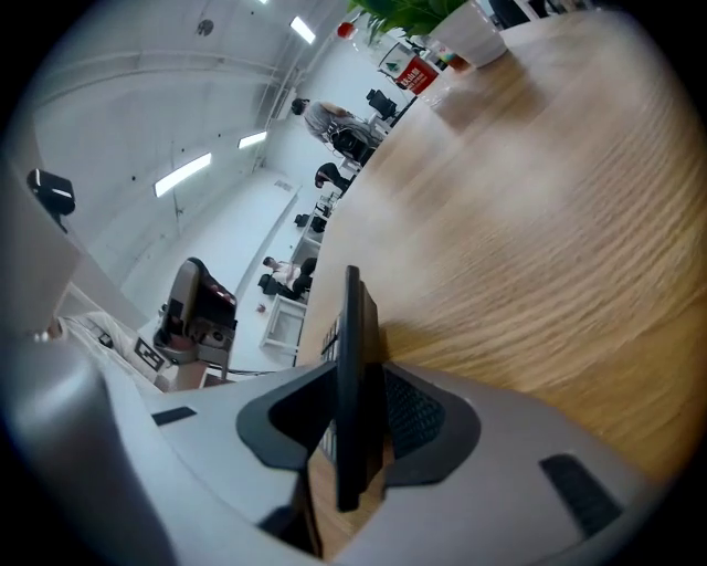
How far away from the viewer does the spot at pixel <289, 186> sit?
487.7 centimeters
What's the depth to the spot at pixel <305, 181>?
532.1 centimeters
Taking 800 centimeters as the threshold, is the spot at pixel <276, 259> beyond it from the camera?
no
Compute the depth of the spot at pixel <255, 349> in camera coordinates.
253.4 centimeters
